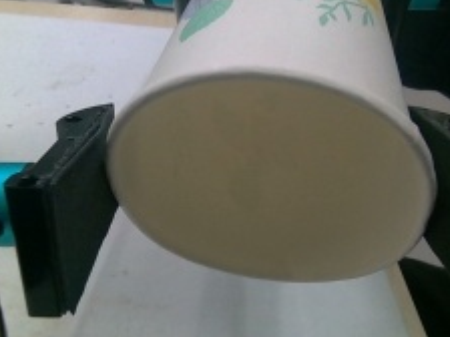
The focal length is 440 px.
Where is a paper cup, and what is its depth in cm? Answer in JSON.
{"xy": [270, 171], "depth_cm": 7.8}
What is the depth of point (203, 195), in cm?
8.4
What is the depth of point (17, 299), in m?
0.178
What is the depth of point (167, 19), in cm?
53.6
